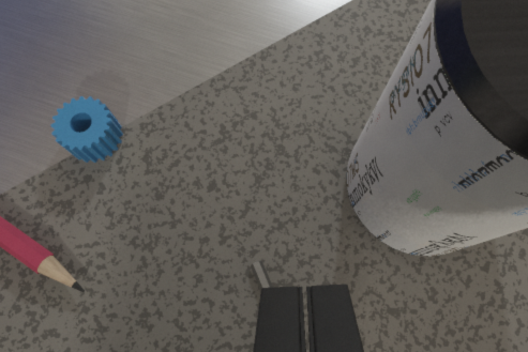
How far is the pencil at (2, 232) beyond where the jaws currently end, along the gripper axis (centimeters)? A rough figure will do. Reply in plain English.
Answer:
Measured along the approach axis, the fingertips are short of the pencil at (2, 232) by 9 centimeters.
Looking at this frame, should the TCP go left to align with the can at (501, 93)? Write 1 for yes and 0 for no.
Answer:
0
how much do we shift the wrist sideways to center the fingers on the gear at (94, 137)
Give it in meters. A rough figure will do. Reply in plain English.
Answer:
The side-to-side move that centers the gripper on the gear at (94, 137) is 0.09 meters left.
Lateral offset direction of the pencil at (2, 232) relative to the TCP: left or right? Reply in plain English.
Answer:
Compared with the jaws, the pencil at (2, 232) is off to the left.
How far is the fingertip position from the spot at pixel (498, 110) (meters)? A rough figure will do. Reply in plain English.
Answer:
The separation between the fingertips and the spot at pixel (498, 110) measures 0.06 meters.
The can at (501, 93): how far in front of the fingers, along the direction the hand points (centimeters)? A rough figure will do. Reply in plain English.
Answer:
Only counting the approach direction, the can at (501, 93) is forward of the fingertip plane by 2 centimeters.
